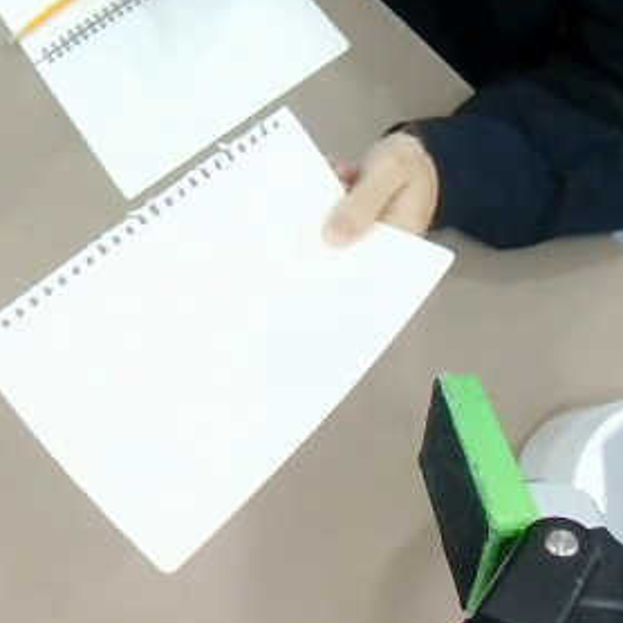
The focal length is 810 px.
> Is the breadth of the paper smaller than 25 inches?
Yes
